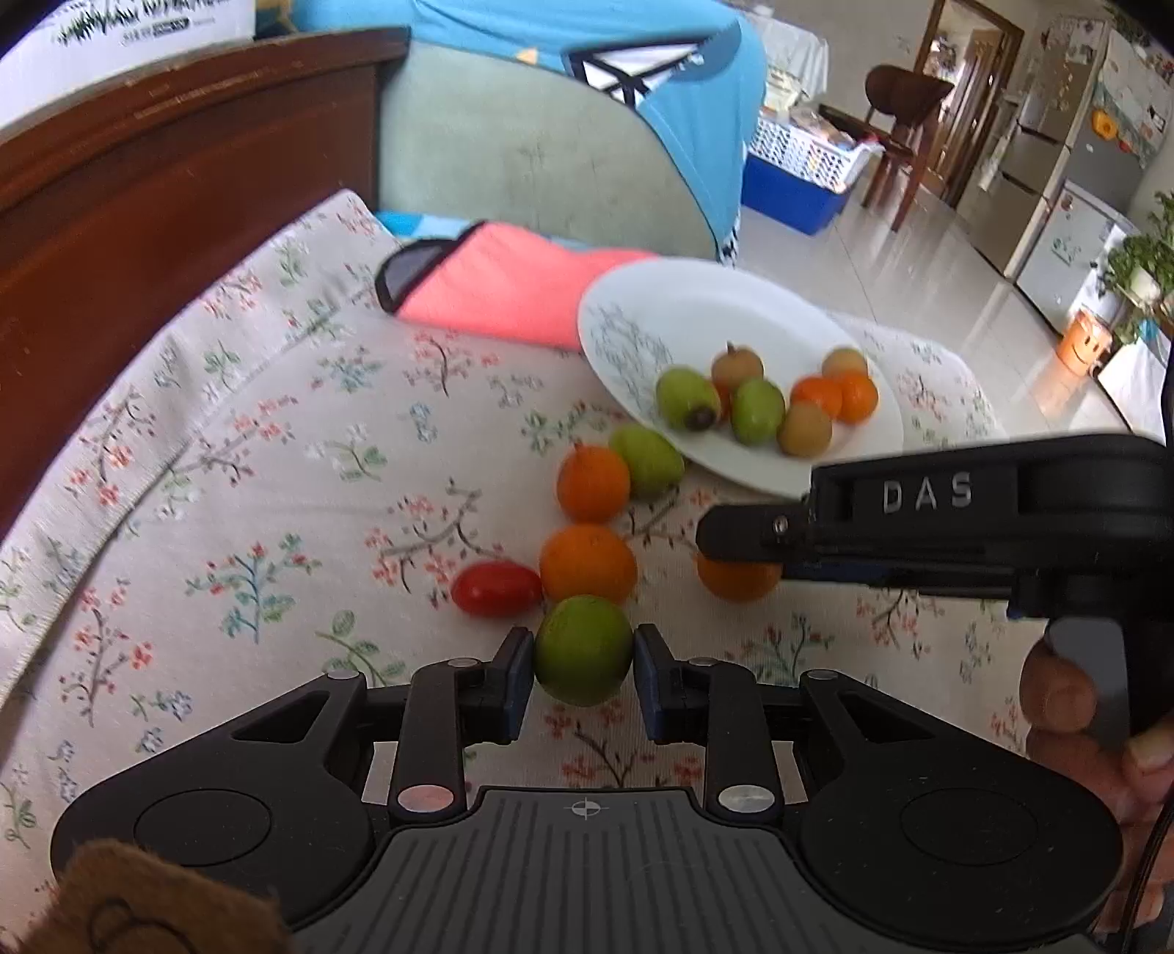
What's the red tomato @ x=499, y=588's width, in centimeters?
2.0 centimeters
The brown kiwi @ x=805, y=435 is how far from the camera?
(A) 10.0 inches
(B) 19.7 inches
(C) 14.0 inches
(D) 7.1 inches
A
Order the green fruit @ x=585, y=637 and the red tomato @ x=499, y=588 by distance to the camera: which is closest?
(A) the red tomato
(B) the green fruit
B
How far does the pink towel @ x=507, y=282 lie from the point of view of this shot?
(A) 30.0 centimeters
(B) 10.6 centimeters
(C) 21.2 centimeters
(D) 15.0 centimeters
A
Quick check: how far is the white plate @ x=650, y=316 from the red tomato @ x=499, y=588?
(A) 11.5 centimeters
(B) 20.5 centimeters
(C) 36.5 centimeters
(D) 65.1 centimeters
B
